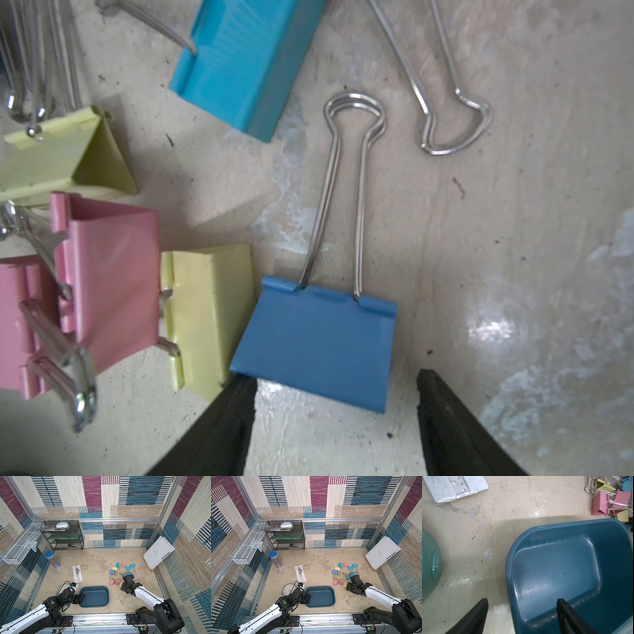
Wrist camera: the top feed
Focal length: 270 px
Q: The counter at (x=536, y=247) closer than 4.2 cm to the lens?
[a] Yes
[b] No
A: b
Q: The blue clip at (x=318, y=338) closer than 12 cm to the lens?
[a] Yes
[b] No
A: a
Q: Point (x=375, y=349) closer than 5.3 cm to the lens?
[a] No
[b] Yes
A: a
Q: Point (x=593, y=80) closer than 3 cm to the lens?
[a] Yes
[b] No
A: b
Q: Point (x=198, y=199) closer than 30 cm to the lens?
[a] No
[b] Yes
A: b
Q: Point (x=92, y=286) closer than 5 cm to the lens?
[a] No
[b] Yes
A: a
